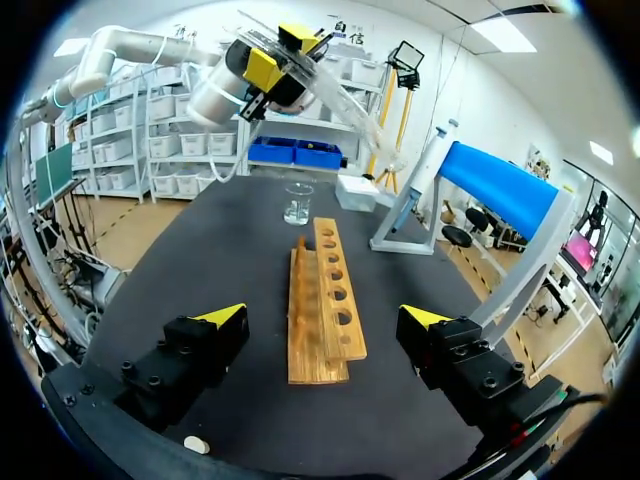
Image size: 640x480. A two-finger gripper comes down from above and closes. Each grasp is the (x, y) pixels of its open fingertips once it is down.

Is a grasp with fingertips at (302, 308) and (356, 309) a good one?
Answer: No

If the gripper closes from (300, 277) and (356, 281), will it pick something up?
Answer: Yes

